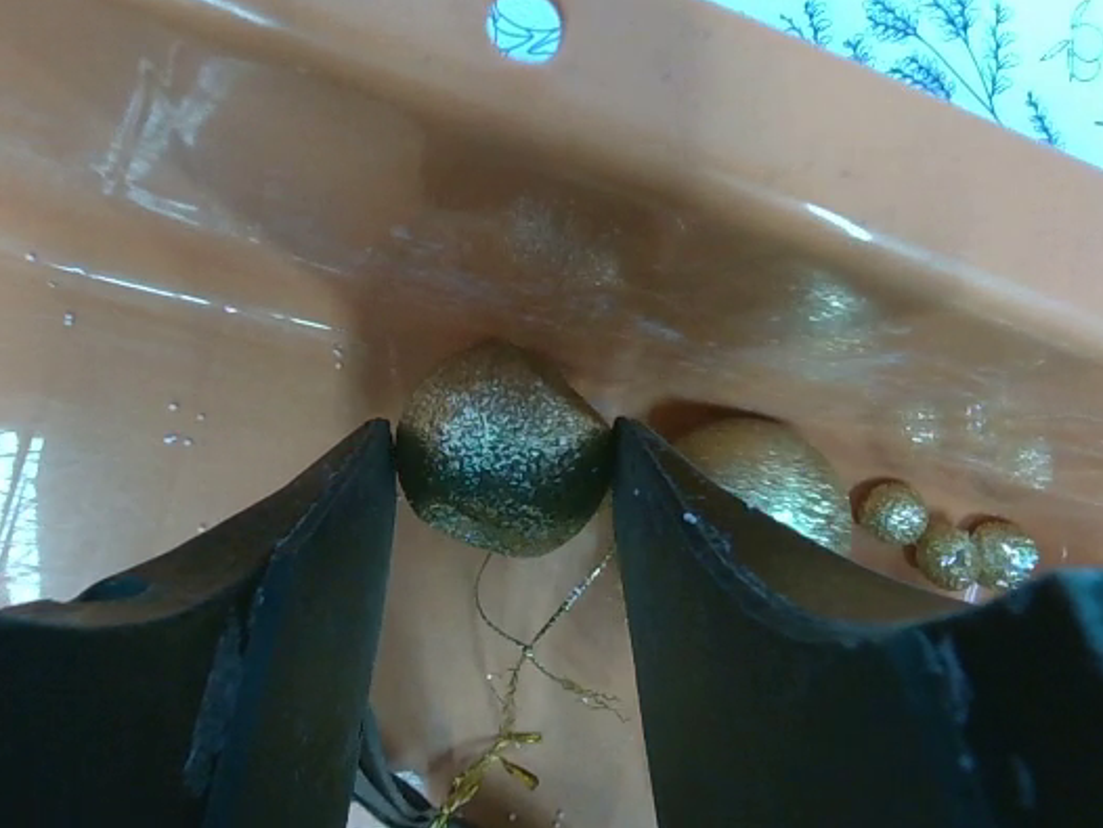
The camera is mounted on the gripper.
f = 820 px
[INFO] the glittery gold ornament at (x=892, y=512) est. width: 1.4 centimetres
[INFO] the gold glitter bauble at (x=502, y=449) est. width: 3.6 centimetres
[INFO] spatial distance the glittery gold ornament at (x=892, y=512) to the gold glitter bauble at (x=502, y=449): 9.4 centimetres
[INFO] larger camera distance the glittery gold ornament at (x=892, y=512) or the gold glitter bauble at (x=502, y=449): The glittery gold ornament
